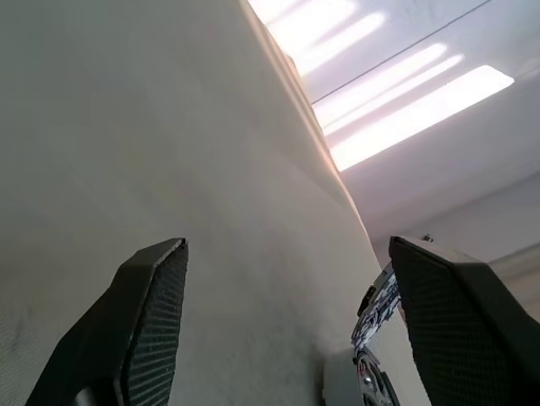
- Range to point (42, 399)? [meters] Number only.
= 0.057
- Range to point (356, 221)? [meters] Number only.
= 0.844
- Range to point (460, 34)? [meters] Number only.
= 1.057
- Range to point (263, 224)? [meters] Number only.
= 0.357
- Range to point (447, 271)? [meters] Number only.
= 0.079
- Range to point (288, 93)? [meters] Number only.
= 0.854
